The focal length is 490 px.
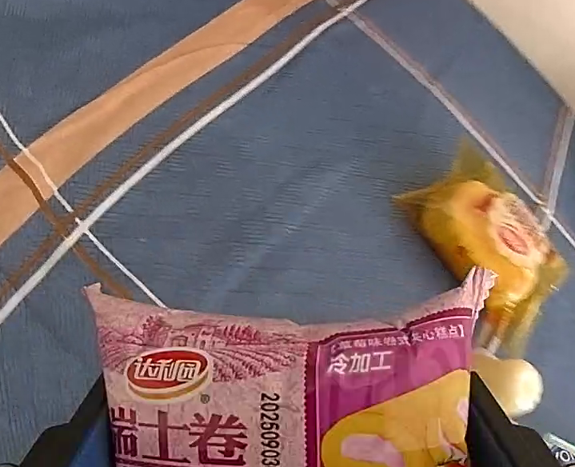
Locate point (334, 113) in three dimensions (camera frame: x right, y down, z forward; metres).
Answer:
(0.025, -0.064, 0.259)

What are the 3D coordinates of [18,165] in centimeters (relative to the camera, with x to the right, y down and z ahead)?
(-11.0, -2.9, 17.9)

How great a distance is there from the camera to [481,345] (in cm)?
25.0

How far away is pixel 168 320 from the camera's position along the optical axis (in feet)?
0.314

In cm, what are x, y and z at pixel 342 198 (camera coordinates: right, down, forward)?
(2.7, -1.7, 24.3)

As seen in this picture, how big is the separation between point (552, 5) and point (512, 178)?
0.184 metres

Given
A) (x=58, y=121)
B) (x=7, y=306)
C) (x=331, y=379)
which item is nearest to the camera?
(x=331, y=379)

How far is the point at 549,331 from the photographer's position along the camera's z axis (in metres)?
0.274

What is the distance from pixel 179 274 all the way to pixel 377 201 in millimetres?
111

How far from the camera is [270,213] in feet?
0.730

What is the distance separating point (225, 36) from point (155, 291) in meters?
0.143

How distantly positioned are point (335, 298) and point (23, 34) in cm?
19.7

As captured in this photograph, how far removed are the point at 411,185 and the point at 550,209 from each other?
0.130m

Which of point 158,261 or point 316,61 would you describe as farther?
point 316,61

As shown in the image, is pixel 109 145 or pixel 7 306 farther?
pixel 109 145

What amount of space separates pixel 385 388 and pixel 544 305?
24.2cm

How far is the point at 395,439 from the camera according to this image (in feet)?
0.280

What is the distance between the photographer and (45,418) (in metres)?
0.154

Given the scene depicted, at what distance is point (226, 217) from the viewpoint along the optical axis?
21.3 cm

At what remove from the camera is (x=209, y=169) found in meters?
0.218

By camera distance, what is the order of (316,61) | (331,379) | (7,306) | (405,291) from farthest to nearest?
(316,61), (405,291), (7,306), (331,379)

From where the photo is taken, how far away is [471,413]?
8.8 cm

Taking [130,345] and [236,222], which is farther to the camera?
[236,222]
